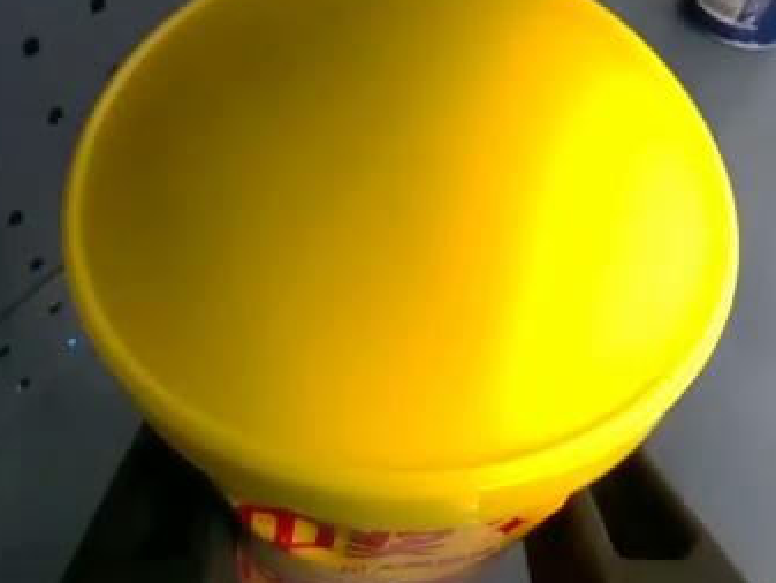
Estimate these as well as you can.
The yellow lid has a width of 6 centimeters.
From the lens, the yellow lid is about 7 centimeters away.
